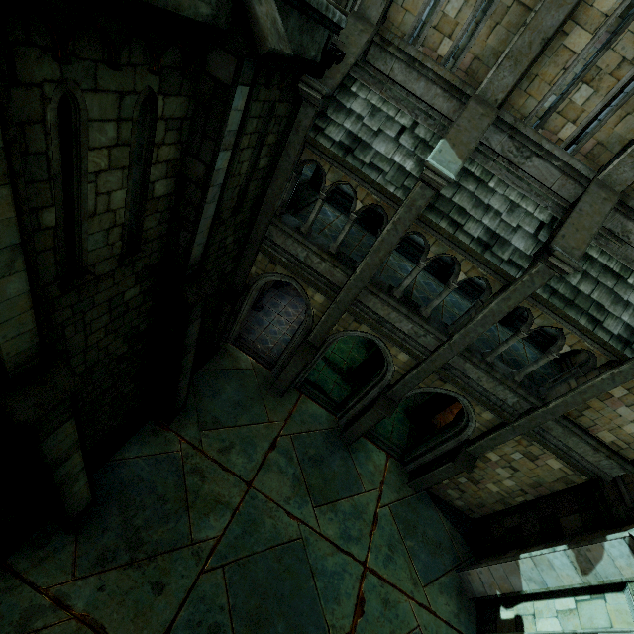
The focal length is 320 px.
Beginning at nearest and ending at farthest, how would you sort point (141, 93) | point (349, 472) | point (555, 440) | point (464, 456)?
point (141, 93) < point (555, 440) < point (464, 456) < point (349, 472)

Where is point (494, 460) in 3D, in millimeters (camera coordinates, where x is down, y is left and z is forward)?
(4727, -5872, 10469)

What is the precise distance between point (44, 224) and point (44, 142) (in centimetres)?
95

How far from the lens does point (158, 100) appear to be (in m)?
3.92

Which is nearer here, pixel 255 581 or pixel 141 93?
pixel 141 93

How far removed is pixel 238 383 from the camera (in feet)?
38.7

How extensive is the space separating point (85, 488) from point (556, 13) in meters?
13.4

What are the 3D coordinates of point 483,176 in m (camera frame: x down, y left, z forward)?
(-3.28, -3.91, 7.42)

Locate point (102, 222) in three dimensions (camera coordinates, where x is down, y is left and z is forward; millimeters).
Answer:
(-1294, 2934, 4336)

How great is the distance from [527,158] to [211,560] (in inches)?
489

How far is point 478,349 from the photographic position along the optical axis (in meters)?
9.22

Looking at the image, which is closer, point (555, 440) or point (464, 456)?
point (555, 440)

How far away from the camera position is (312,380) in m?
13.7

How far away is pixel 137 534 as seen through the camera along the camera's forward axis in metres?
7.76

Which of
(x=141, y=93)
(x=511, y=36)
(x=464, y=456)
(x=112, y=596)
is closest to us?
(x=141, y=93)

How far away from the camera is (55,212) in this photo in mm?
3637

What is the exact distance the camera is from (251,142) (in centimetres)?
645

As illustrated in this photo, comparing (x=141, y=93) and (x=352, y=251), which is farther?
(x=352, y=251)

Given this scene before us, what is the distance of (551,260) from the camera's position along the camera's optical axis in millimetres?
6629

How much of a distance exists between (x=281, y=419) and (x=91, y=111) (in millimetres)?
10273

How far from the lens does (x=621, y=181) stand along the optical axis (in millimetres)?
6746

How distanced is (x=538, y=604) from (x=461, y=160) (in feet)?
39.3

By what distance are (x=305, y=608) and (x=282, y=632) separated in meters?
0.75
